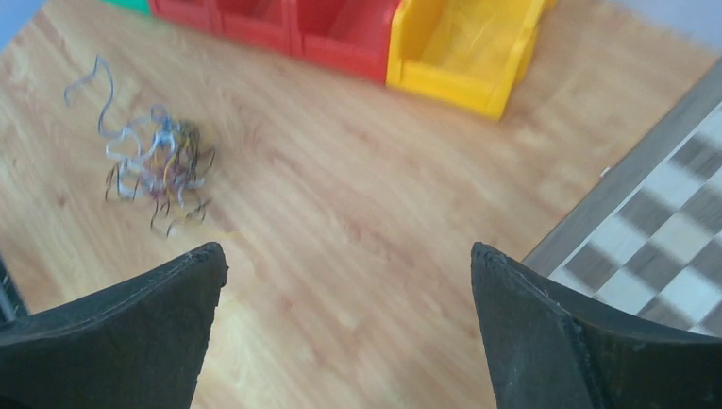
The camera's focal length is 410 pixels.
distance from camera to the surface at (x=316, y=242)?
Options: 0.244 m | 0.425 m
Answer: 0.425 m
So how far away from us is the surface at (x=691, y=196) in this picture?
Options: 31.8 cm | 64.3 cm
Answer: 31.8 cm
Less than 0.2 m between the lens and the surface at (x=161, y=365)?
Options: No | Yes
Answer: Yes
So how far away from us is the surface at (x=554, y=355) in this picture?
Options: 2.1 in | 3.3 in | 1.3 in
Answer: 3.3 in
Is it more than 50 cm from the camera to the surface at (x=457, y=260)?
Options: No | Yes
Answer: No
